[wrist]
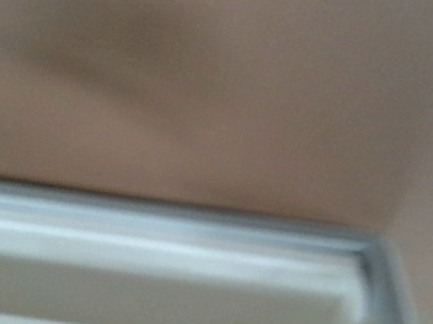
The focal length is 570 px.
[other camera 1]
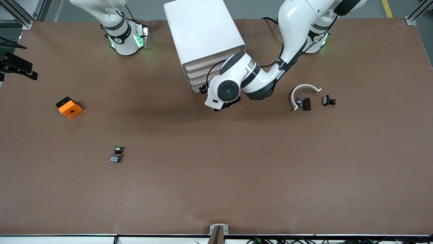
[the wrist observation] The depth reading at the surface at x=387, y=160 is 277 mm.
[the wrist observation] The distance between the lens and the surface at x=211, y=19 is 241 mm.
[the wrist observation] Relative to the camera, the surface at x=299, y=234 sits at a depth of 300 mm.
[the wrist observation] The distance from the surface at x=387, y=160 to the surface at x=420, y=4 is 76 mm.
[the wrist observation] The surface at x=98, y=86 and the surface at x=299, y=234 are 128 mm apart.
